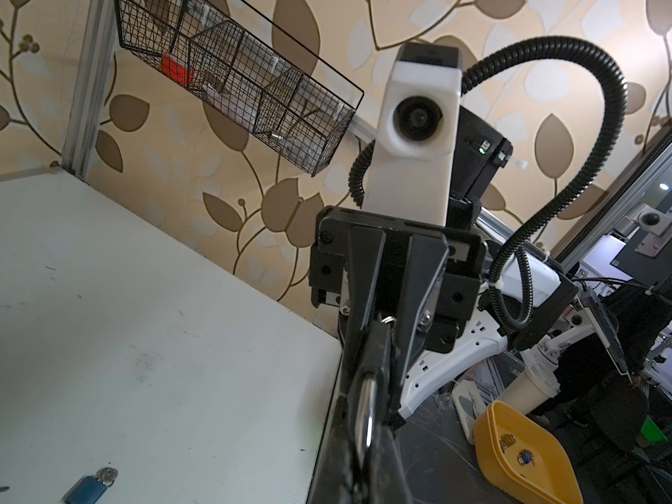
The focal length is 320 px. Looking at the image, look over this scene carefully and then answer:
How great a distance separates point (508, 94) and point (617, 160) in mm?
253

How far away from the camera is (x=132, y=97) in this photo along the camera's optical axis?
29.27 inches

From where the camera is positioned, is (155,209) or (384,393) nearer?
(384,393)

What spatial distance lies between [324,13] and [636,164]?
0.658 m

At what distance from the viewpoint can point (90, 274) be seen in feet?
1.876

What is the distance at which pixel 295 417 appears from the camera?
0.549m

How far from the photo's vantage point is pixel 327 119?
642 millimetres

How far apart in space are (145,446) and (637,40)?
0.965 m

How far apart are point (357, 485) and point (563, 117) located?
2.417ft

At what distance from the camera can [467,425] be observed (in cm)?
73.8

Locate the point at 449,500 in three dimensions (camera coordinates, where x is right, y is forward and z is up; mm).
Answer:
(212, 562, -432)

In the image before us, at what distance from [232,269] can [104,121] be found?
0.410 meters

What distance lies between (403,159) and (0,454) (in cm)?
48.4

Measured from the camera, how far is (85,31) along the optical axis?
2.222ft

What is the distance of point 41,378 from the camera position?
0.422m

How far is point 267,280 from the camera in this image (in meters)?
0.835

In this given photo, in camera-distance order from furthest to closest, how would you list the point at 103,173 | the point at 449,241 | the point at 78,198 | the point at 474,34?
the point at 103,173 > the point at 78,198 > the point at 474,34 > the point at 449,241

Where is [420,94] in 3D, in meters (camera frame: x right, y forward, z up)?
(0.035, 0.130, 0.060)

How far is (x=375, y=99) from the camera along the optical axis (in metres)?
0.643

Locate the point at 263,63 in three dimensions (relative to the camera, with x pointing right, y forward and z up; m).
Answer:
(-0.134, 0.635, 0.333)

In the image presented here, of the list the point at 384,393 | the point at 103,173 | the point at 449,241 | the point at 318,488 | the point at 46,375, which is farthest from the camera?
the point at 103,173

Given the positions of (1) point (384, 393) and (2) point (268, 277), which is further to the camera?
(2) point (268, 277)

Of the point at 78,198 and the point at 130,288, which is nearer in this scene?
the point at 130,288
